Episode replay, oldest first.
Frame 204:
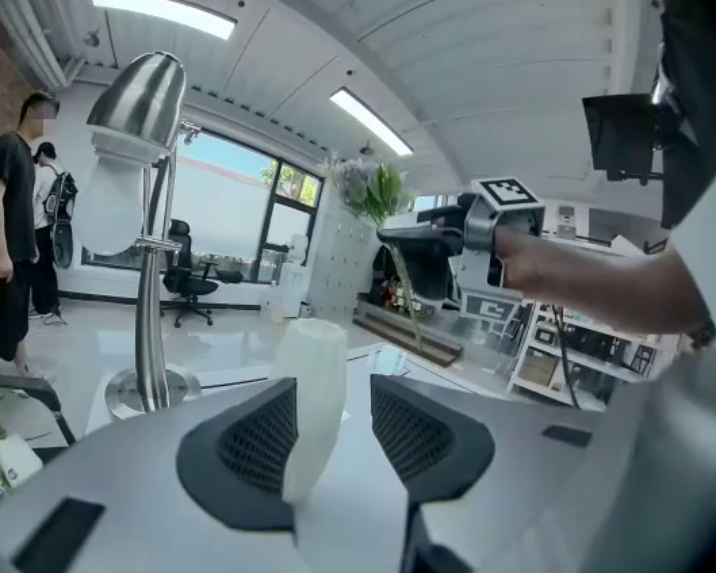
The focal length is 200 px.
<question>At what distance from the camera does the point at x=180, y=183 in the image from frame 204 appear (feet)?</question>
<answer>Approximately 6.5 ft.</answer>
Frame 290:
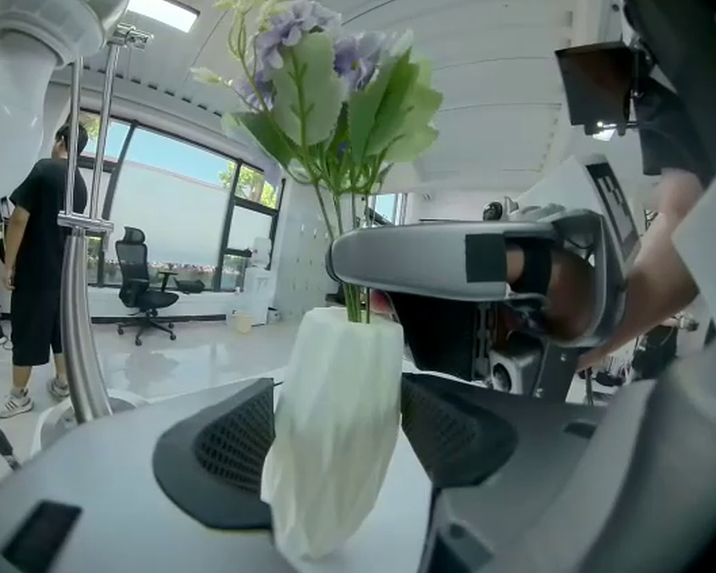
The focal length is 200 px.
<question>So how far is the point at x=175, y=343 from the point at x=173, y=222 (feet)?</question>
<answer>Approximately 5.5 ft.</answer>
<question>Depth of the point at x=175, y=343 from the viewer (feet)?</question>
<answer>Approximately 5.2 ft.</answer>
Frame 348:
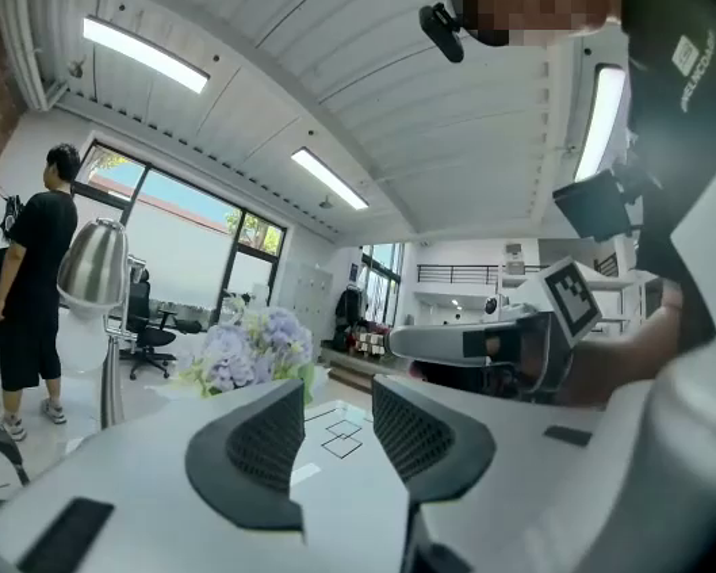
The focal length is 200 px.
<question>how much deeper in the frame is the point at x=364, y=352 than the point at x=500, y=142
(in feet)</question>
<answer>Approximately 8.8 ft.</answer>
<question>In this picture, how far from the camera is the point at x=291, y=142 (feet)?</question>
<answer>Approximately 6.4 ft.</answer>
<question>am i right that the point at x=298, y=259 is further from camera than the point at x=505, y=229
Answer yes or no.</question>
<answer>Yes.</answer>
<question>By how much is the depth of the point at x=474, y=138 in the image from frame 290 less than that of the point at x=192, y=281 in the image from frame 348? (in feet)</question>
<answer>1.4 ft.</answer>
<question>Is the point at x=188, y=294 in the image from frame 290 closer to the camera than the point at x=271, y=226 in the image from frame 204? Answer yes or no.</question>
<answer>Yes.</answer>
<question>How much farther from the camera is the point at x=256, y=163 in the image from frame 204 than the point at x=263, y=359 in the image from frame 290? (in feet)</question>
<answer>2.6 ft.</answer>
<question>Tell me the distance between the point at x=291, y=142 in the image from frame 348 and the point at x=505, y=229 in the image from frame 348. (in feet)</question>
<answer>Approximately 10.4 ft.</answer>
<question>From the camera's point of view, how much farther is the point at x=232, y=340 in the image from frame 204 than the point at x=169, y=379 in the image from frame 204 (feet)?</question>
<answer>Approximately 5.4 ft.</answer>
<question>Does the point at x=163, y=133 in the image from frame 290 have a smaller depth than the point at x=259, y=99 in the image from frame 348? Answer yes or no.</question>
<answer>No.</answer>
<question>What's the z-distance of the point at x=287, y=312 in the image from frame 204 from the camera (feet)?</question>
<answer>Approximately 9.7 ft.</answer>
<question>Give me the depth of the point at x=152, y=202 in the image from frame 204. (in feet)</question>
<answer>Approximately 5.7 ft.</answer>
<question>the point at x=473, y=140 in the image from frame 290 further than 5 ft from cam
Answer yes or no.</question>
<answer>Yes.</answer>
